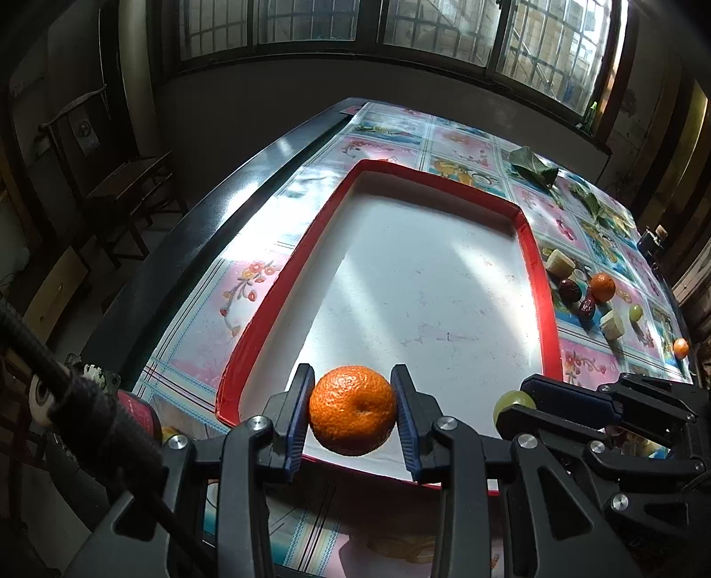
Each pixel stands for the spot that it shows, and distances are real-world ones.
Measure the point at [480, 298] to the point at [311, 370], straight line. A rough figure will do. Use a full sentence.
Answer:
The direct distance between the point at [480, 298] and the point at [311, 370] works out to 16 cm.
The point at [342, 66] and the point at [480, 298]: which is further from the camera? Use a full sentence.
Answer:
Of the point at [342, 66] and the point at [480, 298], the one sitting further away is the point at [342, 66].
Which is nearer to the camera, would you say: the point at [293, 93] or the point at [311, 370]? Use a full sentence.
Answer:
Measured from the camera, the closer of the point at [293, 93] and the point at [311, 370] is the point at [311, 370].
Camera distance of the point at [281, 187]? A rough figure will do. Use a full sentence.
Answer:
The point at [281, 187] appears at a camera distance of 29 cm.
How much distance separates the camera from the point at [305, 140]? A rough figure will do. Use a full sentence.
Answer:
Along the camera's viewing axis, the point at [305, 140] is 37 cm out.
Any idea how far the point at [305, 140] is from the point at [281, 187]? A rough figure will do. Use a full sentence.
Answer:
distance from the point at [305, 140] to the point at [281, 187] is roughly 14 cm
